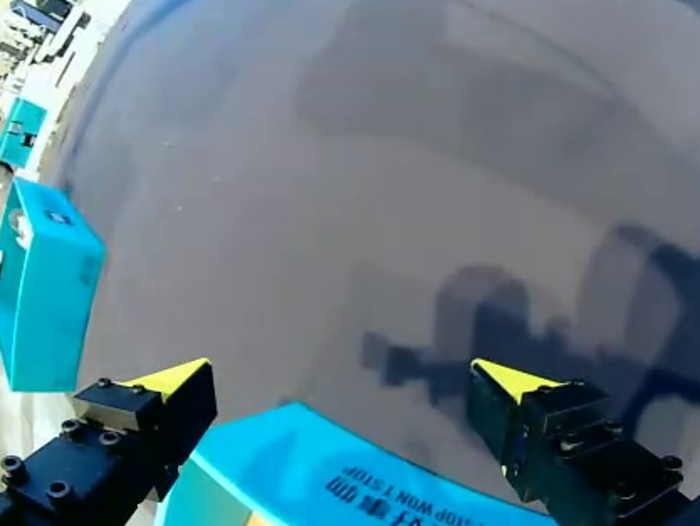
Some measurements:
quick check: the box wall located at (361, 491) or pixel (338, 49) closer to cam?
box wall located at (361, 491)

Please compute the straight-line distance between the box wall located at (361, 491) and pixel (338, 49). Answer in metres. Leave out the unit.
0.419

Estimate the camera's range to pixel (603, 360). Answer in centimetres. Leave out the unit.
21.3

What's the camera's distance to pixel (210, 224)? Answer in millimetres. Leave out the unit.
382

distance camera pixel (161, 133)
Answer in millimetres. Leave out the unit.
460

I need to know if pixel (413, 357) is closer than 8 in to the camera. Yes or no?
No

